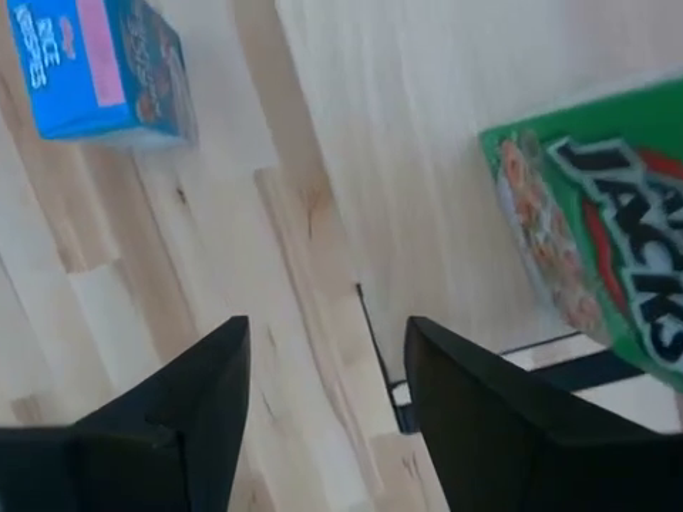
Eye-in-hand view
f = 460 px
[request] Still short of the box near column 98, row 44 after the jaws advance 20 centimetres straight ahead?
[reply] No
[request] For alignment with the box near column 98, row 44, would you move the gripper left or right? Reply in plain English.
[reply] To line up with the box near column 98, row 44, the gripper must shift left.
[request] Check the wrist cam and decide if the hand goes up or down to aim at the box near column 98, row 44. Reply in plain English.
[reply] For pointing at the box near column 98, row 44, the required shift in the wrist image is up.
